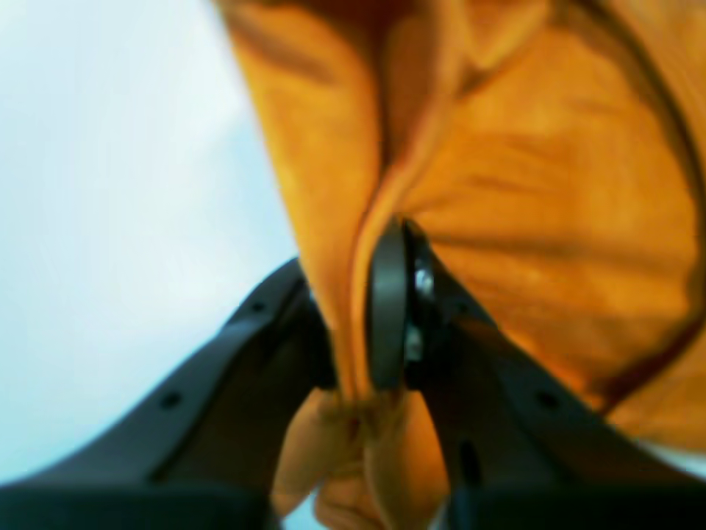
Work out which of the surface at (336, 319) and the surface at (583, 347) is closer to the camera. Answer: the surface at (336, 319)
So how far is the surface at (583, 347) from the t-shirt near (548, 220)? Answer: 5.5 centimetres
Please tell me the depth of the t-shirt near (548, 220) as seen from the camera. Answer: 14.0 centimetres
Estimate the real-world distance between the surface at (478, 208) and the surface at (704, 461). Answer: 15.6 centimetres
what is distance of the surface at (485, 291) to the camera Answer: 14.7 centimetres
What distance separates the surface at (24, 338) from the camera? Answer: 20.8 centimetres
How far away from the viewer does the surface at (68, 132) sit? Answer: 15.6 centimetres
